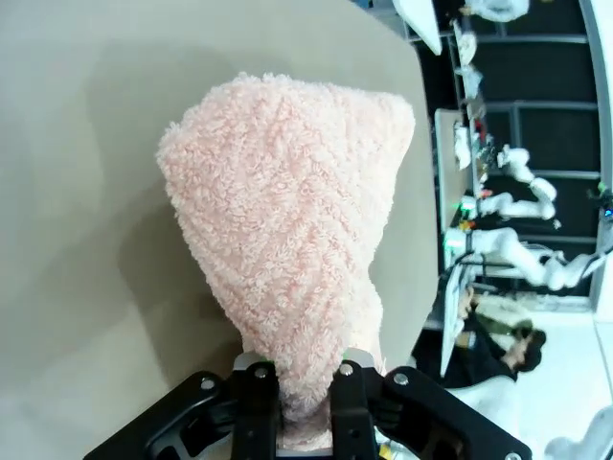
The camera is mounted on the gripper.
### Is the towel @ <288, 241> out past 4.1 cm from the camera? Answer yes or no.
yes

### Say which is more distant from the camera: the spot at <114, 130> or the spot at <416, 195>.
the spot at <416, 195>

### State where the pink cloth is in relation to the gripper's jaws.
The pink cloth is held between the gripper's jaws.

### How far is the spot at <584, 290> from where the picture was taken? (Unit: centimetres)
354.7 cm

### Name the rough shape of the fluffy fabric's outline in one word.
Triangular

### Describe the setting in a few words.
A robotics lab or workshop

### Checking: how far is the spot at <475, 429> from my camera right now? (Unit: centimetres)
7.6 cm

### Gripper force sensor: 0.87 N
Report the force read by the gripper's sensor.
The gripper force sensor reads 0.87 N.

